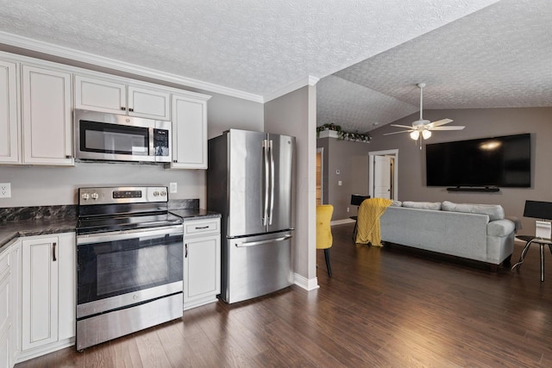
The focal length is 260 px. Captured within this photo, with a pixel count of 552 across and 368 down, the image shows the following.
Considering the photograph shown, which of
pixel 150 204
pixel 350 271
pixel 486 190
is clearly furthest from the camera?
pixel 486 190

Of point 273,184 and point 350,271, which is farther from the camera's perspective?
point 350,271

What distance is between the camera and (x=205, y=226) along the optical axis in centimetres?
259

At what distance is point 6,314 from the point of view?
1.53 metres

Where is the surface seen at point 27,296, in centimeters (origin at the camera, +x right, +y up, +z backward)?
(-171, -77, -178)

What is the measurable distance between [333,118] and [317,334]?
217 inches

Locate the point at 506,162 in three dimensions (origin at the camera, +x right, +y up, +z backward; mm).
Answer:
(4842, 453, -5449)

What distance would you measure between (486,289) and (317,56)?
3192 mm

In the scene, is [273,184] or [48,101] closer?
[48,101]

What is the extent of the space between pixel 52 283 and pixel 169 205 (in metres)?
1.23

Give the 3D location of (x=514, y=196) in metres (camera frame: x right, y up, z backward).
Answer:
(4.95, -0.25, -5.39)

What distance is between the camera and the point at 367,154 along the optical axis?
312 inches

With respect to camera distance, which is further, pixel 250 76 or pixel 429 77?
pixel 429 77

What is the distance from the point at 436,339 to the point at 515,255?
3.55 metres

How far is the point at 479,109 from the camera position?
587 cm

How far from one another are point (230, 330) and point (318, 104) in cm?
485

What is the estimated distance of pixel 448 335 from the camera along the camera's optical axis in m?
2.10

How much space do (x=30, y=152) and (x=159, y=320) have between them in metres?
1.70

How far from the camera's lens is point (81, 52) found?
2396mm

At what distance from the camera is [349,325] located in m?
2.25

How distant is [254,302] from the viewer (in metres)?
2.72

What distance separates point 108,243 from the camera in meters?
2.00

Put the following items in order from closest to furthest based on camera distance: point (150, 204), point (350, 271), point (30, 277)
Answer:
point (30, 277) → point (150, 204) → point (350, 271)
